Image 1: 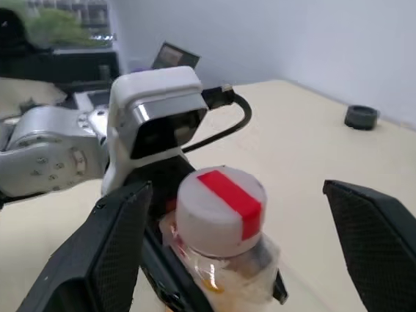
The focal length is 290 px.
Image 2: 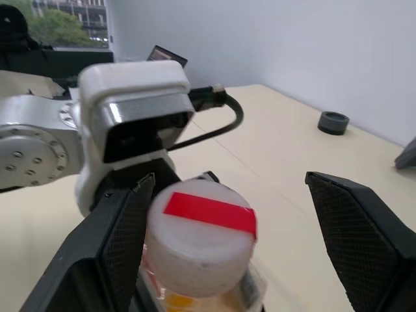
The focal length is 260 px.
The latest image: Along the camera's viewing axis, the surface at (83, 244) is 0.061 metres out.
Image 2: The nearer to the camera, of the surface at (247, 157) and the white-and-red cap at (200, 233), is the white-and-red cap at (200, 233).
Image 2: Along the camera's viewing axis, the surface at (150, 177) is 0.101 metres out.
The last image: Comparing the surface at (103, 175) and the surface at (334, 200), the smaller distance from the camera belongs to the surface at (334, 200).
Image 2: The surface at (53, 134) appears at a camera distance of 0.184 metres.
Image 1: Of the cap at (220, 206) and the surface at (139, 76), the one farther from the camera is the surface at (139, 76).
